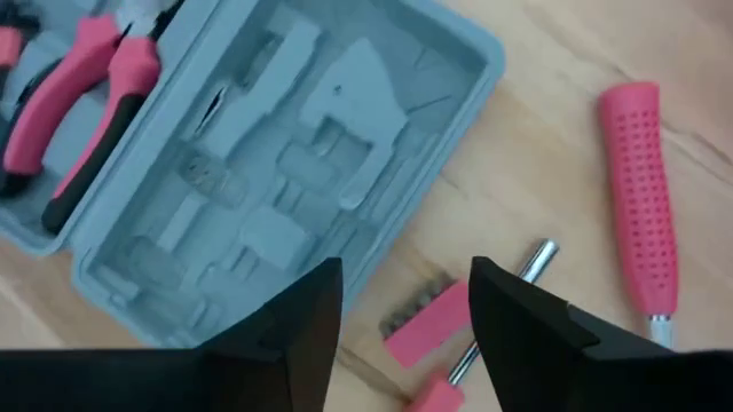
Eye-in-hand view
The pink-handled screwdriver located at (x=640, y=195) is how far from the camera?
Around 0.166 metres.
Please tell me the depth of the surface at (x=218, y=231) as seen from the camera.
Around 0.186 metres.
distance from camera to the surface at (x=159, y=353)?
Around 0.035 metres.
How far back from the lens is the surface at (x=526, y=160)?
Around 0.184 metres.
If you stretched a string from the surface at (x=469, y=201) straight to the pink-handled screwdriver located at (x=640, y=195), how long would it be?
Around 0.075 metres.
